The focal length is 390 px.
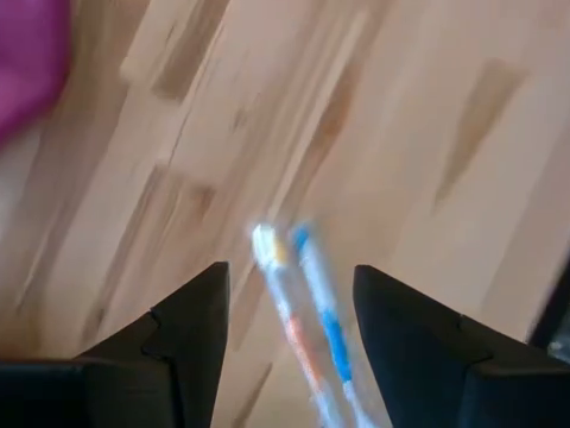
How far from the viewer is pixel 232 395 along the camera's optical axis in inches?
10.62

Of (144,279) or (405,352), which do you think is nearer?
(405,352)

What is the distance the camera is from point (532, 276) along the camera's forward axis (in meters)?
0.324

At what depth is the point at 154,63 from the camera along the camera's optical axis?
239 millimetres

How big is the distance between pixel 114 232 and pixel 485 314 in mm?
287

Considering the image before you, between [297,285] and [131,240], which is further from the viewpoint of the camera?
[297,285]

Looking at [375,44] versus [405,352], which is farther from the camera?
[375,44]

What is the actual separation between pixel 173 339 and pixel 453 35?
0.306 metres

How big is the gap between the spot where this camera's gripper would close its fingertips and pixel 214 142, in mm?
165

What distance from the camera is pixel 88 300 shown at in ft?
0.787

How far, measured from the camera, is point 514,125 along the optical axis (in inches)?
12.13

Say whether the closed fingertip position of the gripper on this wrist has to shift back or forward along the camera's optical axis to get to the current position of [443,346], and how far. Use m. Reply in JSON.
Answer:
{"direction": "back", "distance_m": 0.046}

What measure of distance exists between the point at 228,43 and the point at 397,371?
0.231 meters

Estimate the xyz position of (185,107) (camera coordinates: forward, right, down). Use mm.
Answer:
(246, -65, -69)

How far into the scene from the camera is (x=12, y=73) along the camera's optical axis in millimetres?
203

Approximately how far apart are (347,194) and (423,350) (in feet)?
0.702

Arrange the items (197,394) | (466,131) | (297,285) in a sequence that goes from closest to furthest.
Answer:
(197,394) → (297,285) → (466,131)

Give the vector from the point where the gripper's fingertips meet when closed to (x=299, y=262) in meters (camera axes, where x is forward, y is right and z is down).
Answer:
(0.164, 0.009, 0.014)

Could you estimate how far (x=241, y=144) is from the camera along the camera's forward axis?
0.257 m

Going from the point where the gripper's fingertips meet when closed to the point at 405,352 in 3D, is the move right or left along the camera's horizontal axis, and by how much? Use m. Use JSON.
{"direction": "right", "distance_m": 0.022}

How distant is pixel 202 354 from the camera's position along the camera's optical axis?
7.2 cm

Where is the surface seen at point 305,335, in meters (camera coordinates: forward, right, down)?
(0.280, 0.014, 0.088)

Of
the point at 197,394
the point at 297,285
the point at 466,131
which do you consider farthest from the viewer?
the point at 466,131

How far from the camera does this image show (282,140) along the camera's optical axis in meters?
0.264

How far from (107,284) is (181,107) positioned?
125 mm

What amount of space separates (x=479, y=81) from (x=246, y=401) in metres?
0.290

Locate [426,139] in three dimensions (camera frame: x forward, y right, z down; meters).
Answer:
(0.291, 0.103, -0.054)
